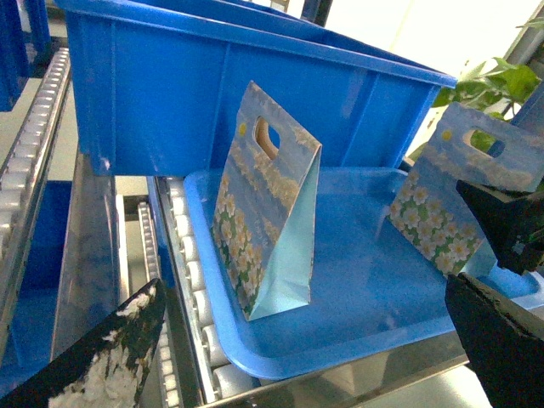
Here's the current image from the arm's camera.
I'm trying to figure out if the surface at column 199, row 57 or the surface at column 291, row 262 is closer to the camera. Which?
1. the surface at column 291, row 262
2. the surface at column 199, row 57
1.
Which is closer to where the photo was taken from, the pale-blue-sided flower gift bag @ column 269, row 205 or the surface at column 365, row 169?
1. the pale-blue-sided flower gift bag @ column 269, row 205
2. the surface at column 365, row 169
1.
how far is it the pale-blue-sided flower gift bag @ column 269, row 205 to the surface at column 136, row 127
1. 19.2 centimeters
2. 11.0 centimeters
1.
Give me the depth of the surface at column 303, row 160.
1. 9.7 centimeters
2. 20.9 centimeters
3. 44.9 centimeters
2.
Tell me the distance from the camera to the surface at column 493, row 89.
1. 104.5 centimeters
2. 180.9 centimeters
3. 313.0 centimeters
1.
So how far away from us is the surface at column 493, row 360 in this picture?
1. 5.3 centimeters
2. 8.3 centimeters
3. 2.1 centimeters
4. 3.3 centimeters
2.
